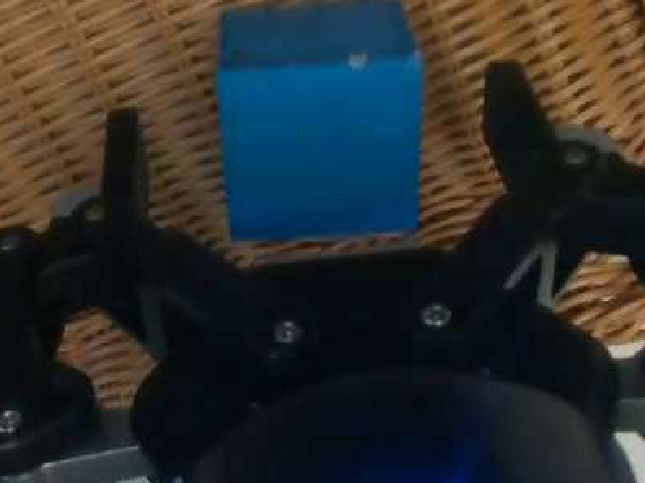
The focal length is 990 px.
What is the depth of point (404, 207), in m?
0.26
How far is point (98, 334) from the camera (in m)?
0.35
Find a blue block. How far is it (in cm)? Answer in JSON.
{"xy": [318, 80], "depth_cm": 24.2}
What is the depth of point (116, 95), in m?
0.30
